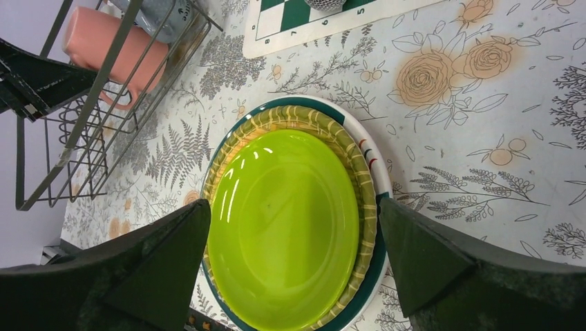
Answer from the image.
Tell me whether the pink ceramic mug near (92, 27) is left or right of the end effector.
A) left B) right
A

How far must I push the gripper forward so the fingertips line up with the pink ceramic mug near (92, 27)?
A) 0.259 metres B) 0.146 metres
A

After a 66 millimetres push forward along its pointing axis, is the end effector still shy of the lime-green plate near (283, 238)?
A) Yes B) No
B

